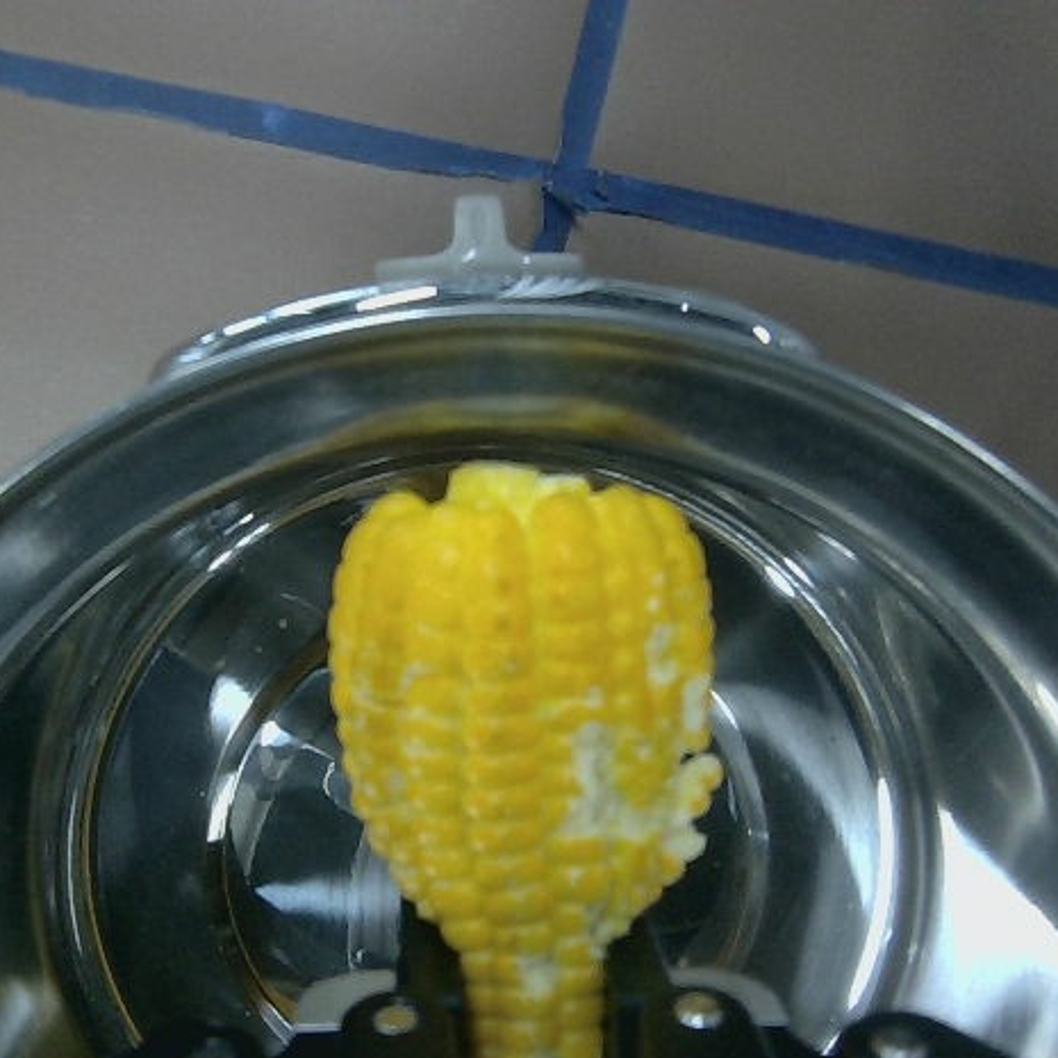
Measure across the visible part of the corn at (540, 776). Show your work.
Actual size ≈ 4.4 cm
Opposite edges: (354, 788), (718, 766)
Size in pixels = sqrt((718 - 354)^2 + (788 - 766)^2) = 365 px
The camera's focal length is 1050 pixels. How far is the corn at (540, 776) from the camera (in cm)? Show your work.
Depth = focal length * actual size / size in pixels = 1050 * 4.4 / 365 = 12.7 cm
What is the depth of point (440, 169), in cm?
27.6
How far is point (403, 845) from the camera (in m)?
0.12
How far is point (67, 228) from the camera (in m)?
0.28
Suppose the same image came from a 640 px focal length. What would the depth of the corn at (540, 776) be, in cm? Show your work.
Depth = focal length * actual size / size in pixels = 640 * 4.4 / 365 = 7.7 cm
